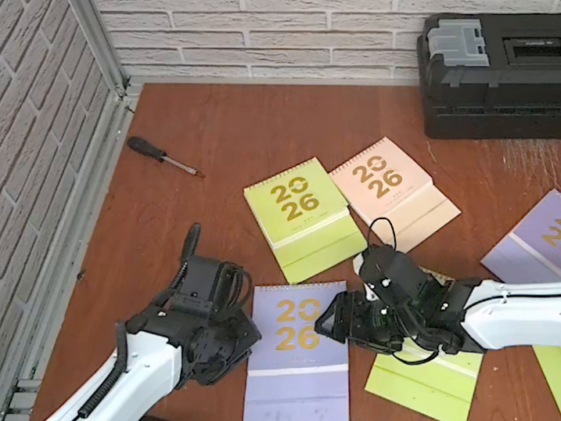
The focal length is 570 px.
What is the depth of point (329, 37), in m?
1.187
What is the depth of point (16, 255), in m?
0.911
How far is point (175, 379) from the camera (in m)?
0.594
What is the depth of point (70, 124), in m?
1.082
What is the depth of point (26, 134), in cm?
93.5
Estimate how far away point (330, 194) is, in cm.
103.3
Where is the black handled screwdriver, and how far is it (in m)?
(141, 146), 1.109 m
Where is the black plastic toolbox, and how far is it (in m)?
(483, 75), 1.014 m
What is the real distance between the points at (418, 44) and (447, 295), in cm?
60.0
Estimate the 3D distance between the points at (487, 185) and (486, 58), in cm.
23.8
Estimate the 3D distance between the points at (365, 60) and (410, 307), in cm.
66.4
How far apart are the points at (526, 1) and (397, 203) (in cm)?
47.9
